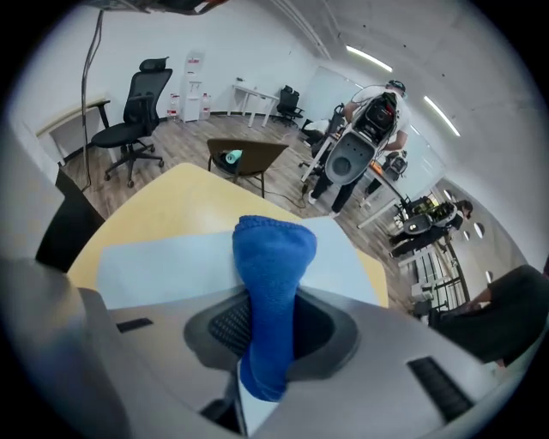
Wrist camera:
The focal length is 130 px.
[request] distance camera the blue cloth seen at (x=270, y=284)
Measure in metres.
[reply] 0.08 metres
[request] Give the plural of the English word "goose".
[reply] Geese
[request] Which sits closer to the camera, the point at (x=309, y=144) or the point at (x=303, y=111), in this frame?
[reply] The point at (x=309, y=144)
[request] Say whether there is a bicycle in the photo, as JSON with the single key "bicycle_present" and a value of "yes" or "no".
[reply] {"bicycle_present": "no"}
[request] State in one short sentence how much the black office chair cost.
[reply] The photo can't tell me what the chair cost.
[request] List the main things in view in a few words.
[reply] Blue cloth, gripper, table, pale-blue sheet, office chairs, people, ceiling lights
